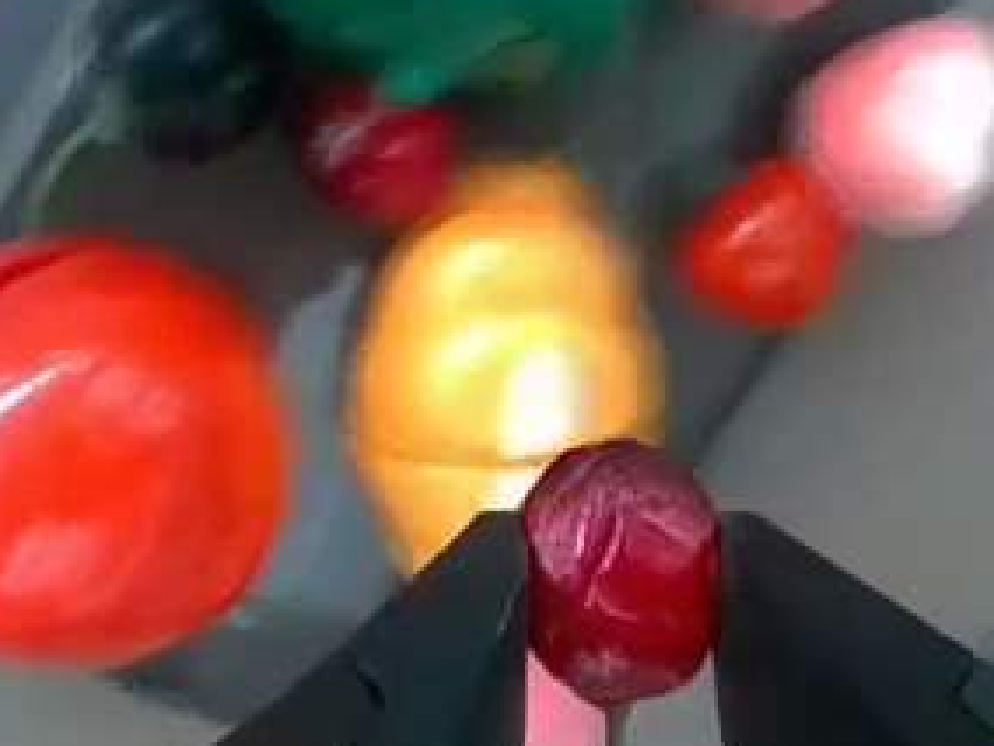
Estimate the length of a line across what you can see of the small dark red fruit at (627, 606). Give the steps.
Physical size ≈ 2.4 cm
Edges: (613, 442), (635, 700)
Size in the image = √((635 − 613)² + (700 − 442)²) = 259 px
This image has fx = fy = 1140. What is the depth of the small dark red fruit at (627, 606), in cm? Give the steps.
Depth = focal length × physical size / size in the image = 1140 × 2.4 / 259 = 10.6 cm
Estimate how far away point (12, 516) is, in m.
0.128
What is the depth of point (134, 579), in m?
0.137
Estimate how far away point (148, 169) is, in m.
0.171
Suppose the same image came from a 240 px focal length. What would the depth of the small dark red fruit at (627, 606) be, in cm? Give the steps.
Depth = focal length × physical size / size in the image = 240 × 2.4 / 259 = 2.2 cm
